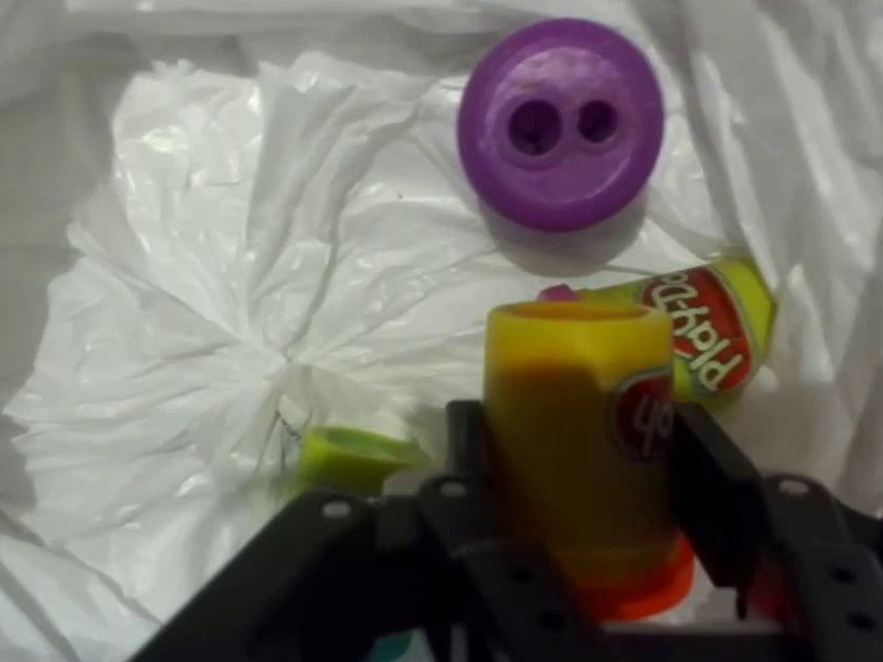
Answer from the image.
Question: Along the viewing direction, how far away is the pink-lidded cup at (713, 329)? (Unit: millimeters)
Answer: The camera is 189 mm from the pink-lidded cup at (713, 329).

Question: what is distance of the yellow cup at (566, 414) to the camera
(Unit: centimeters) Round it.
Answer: 15 cm from the camera.

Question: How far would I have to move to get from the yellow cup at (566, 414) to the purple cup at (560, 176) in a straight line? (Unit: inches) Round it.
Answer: My estimate is 2 in.

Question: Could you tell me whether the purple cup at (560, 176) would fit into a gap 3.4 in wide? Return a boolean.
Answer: true

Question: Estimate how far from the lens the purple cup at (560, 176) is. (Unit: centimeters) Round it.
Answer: Depth: 17 cm.

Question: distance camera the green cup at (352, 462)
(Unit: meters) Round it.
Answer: Depth: 0.21 m.

